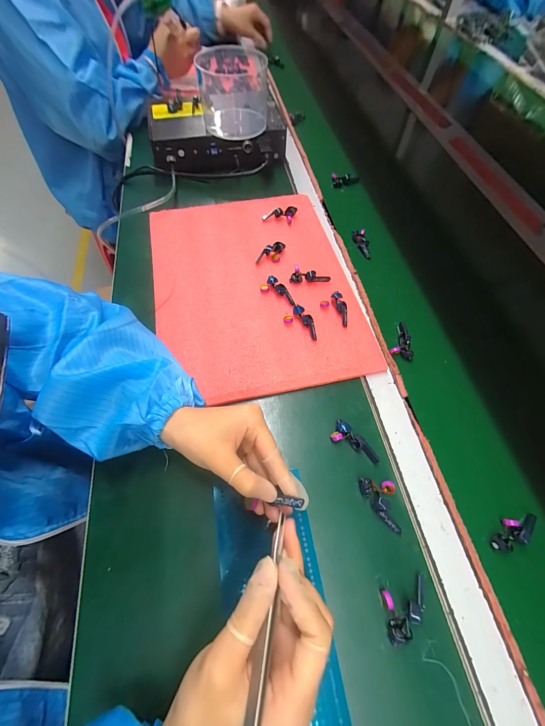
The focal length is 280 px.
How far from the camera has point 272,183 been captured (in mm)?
509

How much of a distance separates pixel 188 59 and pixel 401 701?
1080mm

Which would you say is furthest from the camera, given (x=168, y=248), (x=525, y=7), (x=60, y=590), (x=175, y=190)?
(x=525, y=7)

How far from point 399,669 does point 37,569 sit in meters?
0.31

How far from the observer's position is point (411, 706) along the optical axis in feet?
0.70

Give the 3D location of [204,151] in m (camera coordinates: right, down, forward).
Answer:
(-0.120, -0.377, 0.504)

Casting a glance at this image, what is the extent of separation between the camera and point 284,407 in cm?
31.7

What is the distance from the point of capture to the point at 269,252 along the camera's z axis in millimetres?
410

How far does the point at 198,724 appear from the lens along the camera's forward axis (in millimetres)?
154

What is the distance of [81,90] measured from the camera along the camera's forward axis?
511 mm

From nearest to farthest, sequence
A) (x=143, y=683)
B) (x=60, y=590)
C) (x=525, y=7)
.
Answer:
(x=143, y=683) < (x=60, y=590) < (x=525, y=7)

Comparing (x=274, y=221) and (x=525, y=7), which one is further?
(x=525, y=7)

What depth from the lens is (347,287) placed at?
0.39m

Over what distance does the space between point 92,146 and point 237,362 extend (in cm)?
60.5

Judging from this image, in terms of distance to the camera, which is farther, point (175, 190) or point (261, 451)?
point (175, 190)

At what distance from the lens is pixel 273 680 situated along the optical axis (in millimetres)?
157

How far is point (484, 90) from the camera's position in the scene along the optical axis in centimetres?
139.3

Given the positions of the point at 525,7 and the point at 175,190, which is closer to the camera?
the point at 175,190

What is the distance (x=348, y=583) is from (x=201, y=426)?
18.7cm

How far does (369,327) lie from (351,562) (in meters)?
0.26

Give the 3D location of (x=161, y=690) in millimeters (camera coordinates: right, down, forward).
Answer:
(-86, 254, 221)

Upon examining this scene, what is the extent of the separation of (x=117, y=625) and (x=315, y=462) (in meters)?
0.21

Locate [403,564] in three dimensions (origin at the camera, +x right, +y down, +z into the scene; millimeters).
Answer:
(116, 178, 251)
